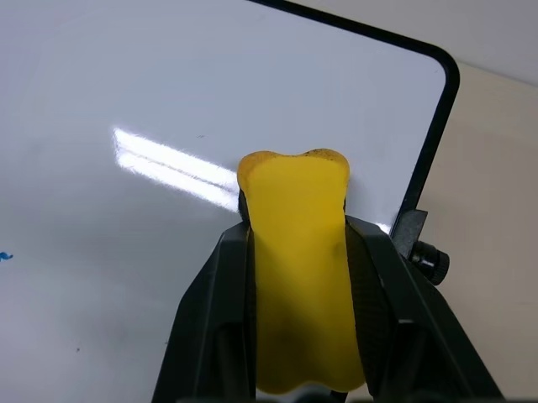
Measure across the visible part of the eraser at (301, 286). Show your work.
Physical span ≈ 6.4 cm
Endpoints: (292, 155), (309, 382)
Span in the image = √((309 - 292)² + (382 - 155)²) = 228 px
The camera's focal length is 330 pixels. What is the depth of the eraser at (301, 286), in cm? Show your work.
Distance from the camera = focal length × physical span / span in the image = 330 × 6.4 / 228 = 9.3 cm
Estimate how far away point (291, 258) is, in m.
0.09
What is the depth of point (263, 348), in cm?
8.6
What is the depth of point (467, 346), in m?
0.06
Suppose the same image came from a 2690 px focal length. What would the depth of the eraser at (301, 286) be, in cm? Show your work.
Distance from the camera = focal length × physical span / span in the image = 2690 × 6.4 / 228 = 75.5 cm
